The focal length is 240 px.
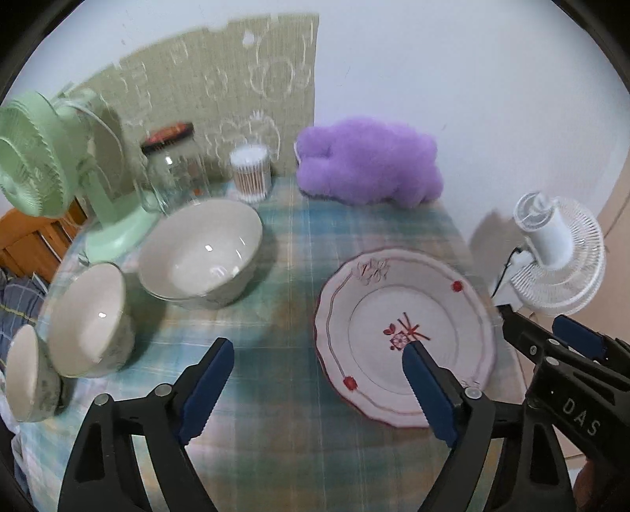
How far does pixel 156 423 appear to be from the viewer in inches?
1.97

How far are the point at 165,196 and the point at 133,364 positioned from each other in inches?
7.91

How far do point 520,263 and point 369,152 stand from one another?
396 millimetres

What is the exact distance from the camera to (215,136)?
0.32 metres

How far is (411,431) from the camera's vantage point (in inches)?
6.48

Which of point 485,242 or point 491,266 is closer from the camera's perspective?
point 485,242

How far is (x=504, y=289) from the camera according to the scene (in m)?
0.45

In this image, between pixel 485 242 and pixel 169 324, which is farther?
pixel 485 242

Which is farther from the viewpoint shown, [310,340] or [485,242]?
[485,242]

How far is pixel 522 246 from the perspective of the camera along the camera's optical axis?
0.37 metres

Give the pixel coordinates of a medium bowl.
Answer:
[91, 319]

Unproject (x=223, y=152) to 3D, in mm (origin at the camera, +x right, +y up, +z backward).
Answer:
(-157, 203, -345)

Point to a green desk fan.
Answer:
(47, 158)

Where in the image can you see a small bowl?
[28, 370]

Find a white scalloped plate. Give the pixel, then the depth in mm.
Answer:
(406,299), 237 mm

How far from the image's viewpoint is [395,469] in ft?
0.47

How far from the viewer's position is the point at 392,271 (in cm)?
24.2

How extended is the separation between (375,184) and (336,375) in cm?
25.1

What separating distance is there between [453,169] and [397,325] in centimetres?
36.5

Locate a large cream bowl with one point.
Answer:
(201, 252)

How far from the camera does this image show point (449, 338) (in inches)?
8.34

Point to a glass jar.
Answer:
(173,169)

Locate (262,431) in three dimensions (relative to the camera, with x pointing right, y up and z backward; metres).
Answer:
(-0.045, -0.129, -0.165)
